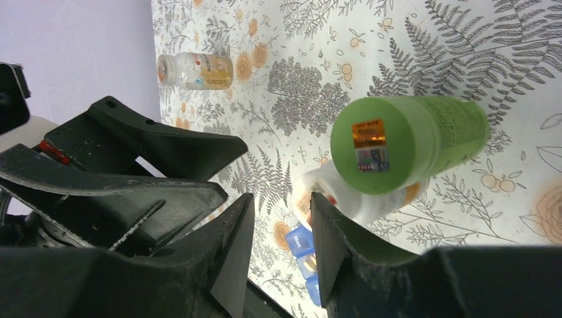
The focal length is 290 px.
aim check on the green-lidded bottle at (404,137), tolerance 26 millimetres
no
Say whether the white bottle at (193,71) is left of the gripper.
yes
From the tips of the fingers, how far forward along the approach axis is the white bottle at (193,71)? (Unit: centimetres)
25.9 centimetres forward.
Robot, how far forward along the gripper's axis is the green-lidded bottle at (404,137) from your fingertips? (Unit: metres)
Approx. 0.008 metres.
